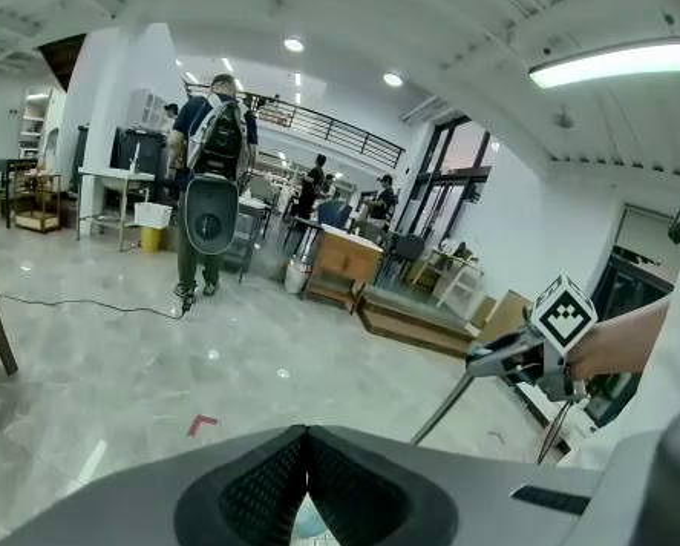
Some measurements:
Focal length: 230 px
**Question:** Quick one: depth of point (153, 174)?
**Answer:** About 2.199 metres.

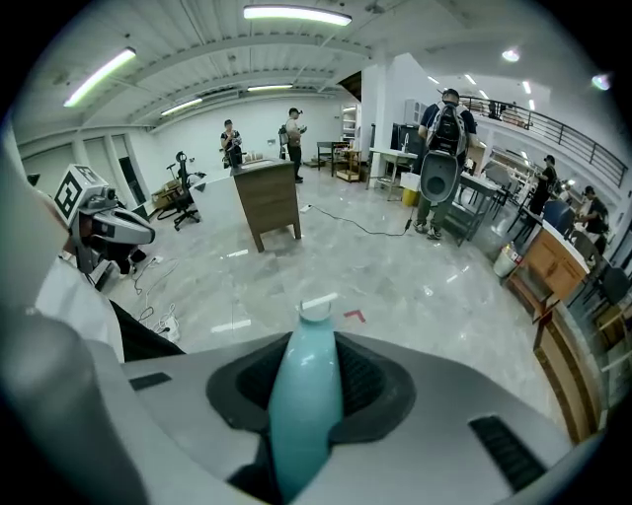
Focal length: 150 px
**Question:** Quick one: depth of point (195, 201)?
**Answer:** About 1.777 metres.

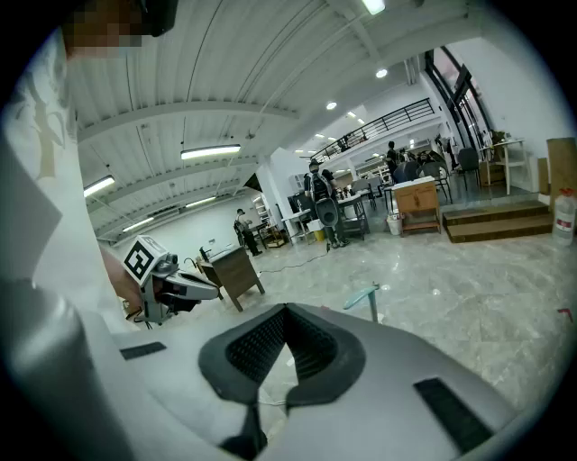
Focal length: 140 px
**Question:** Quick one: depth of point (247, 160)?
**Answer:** About 3.447 metres.

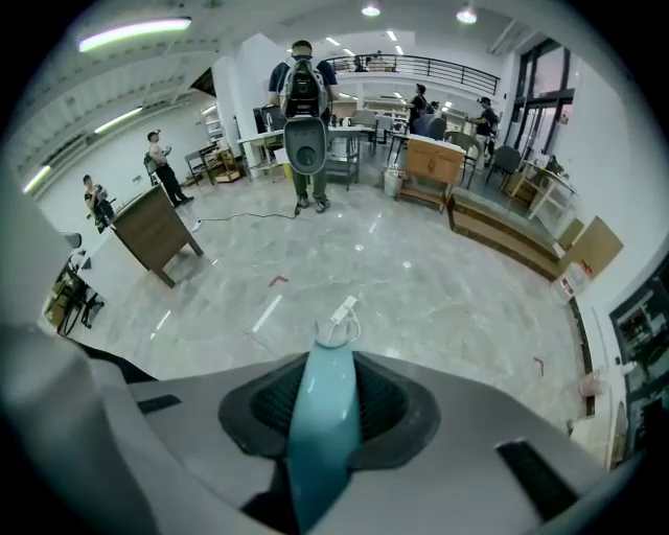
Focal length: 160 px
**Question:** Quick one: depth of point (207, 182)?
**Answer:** About 2.976 metres.

